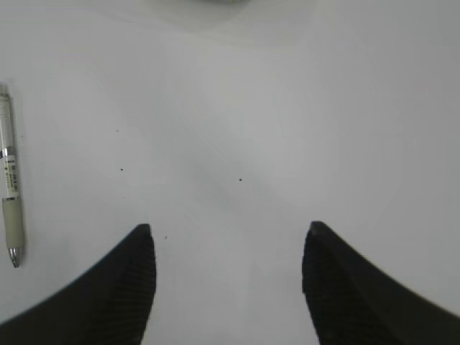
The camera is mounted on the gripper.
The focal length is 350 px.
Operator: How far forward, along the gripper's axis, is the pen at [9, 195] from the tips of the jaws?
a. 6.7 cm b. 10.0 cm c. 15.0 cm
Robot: c.
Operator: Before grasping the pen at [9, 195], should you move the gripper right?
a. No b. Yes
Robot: a.
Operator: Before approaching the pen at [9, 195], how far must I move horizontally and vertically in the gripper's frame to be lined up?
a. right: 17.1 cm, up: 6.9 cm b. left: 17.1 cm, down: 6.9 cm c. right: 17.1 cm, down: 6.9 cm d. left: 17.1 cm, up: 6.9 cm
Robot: b.
